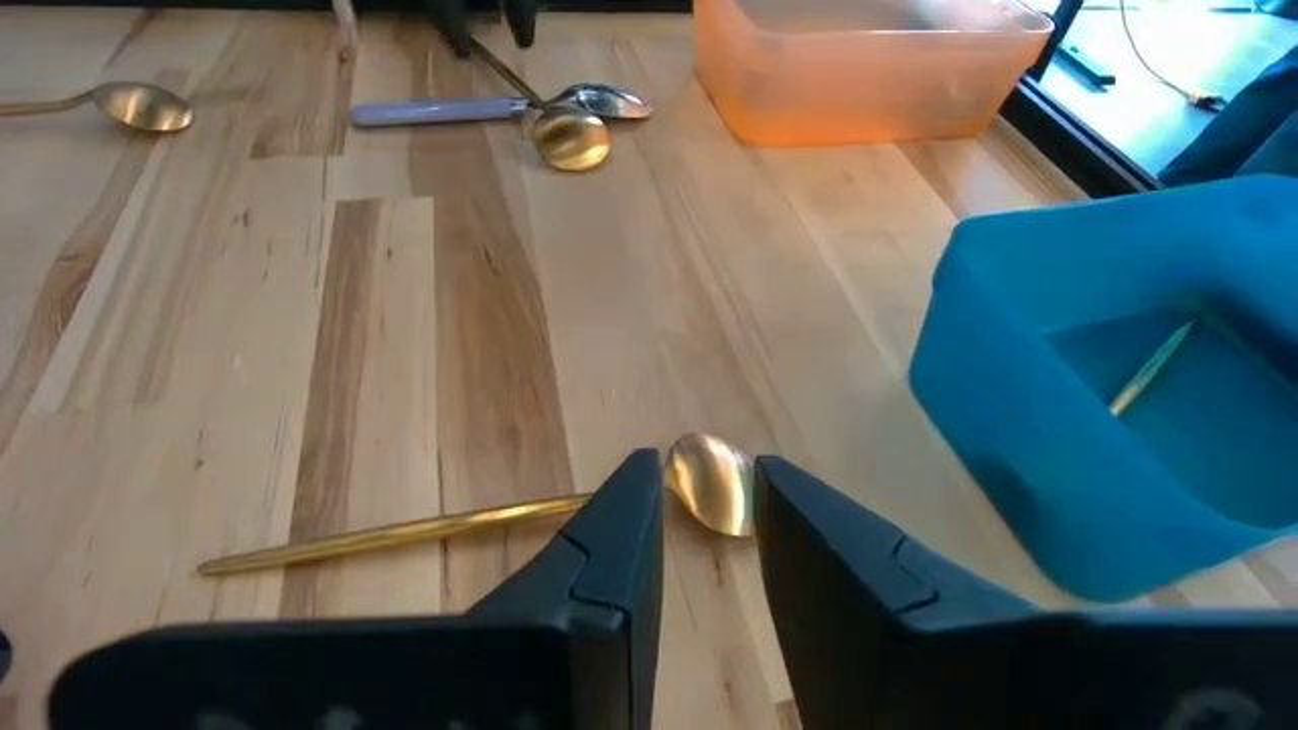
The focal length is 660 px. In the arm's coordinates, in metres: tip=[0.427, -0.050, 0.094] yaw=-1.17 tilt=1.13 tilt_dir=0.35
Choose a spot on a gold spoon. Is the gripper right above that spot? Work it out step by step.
Gold spoon: pixel (710, 467)
Going straight down, the gripper lands at: (666, 686)
Offset right in the picture ≈ 0.014 m
Offset up in the picture ≈ 0.067 m
Picture right, in the arm's axes = (cos(yaw), sin(yaw)) = (cos(-1.17), sin(-1.17)) = (0.390, -0.921)
Picture up, in the arm's axes = (-sin(yaw), cos(yaw)) = (0.921, 0.390)
Move = offset right × picture right + offset up × picture up = 0.014 × (0.390, -0.921) + 0.067 × (0.921, 0.390) = (0.067, 0.013) m
New position = tip + move = (0.427, -0.050) + (0.067, 0.013) = (0.494, -0.037) m
Length of the move = √(0.067² + 0.013²) = 0.068 m
Lined up (within 0.02 m)? 0.068 ≥ 0.02, so no
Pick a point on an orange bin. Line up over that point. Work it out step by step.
Orange bin: pixel (826, 71)
Going straight down, the gripper lands at: (666, 686)
Offset right in the picture ≈ 0.082 m
Offset up in the picture ≈ 0.293 m
Picture right, in the arm's axes = (cos(yaw), sin(yaw)) = (cos(-1.17), sin(-1.17)) = (0.390, -0.921)
Picture up, in the arm's axes = (-sin(yaw), cos(yaw)) = (0.921, 0.390)
Move = offset right × picture right + offset up × picture up = 0.082 × (0.390, -0.921) + 0.293 × (0.921, 0.390) = (0.302, 0.039) m
New position = tip + move = (0.427, -0.050) + (0.302, 0.039) = (0.729, -0.011) m
Length of the move = √(0.302² + 0.039²) = 0.305 m
Already lined up (within 0.02 m)? 0.305 ≥ 0.02, so no
